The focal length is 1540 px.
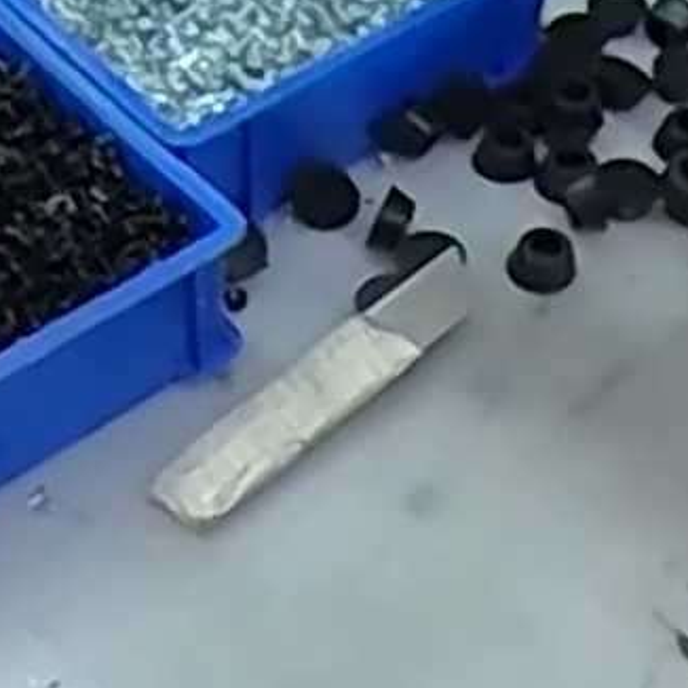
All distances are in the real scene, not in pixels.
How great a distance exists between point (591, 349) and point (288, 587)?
142 millimetres

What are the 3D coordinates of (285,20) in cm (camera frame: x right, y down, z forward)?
(-2.3, -12.7, 60.2)

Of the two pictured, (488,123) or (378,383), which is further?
(488,123)

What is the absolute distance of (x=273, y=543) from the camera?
0.493 metres

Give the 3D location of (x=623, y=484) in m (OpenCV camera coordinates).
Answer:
(0.090, 0.045, 0.508)

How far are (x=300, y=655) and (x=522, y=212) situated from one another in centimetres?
20.2

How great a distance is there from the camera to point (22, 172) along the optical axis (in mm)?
529

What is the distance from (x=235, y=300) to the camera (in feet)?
1.826

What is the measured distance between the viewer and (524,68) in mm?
643

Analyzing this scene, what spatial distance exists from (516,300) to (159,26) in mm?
179

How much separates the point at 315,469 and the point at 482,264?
0.105 meters

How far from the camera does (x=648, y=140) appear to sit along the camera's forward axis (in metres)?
0.611

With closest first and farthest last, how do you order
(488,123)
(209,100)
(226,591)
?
(226,591) < (209,100) < (488,123)

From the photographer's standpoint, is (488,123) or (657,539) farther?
(488,123)

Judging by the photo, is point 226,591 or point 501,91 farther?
point 501,91

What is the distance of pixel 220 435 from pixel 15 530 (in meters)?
0.074

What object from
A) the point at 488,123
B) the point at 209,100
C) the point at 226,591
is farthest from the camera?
the point at 488,123

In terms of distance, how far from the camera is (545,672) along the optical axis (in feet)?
1.525

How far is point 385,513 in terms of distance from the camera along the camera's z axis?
1.632 feet

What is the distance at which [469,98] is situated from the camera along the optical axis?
61.8 cm

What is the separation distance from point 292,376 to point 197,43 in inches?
5.80

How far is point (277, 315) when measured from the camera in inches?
21.72

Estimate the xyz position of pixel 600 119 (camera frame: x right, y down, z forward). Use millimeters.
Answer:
(101, -89, 615)
